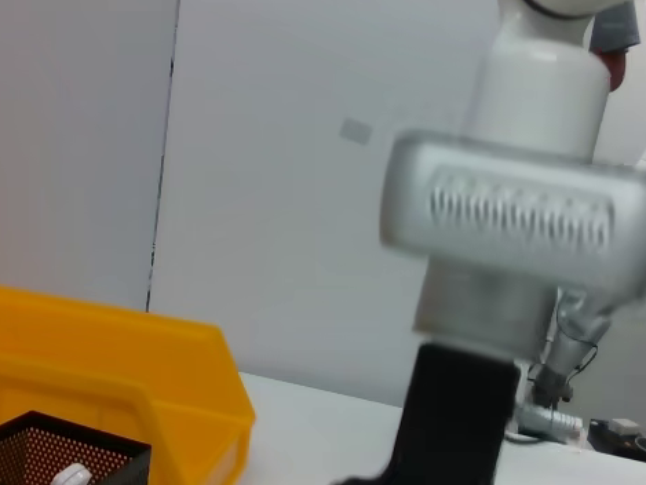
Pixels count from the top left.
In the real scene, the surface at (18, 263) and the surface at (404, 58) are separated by 0.409 meters, point to point.
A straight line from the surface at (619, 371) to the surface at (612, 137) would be 0.691 meters long.
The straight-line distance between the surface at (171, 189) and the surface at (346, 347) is 0.246 meters.
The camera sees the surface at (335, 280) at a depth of 0.860 meters.
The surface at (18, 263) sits 0.652 meters from the camera.
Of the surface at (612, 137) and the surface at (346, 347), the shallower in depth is the surface at (346, 347).
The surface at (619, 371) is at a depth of 2.544 meters.
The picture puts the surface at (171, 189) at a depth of 0.874 meters.
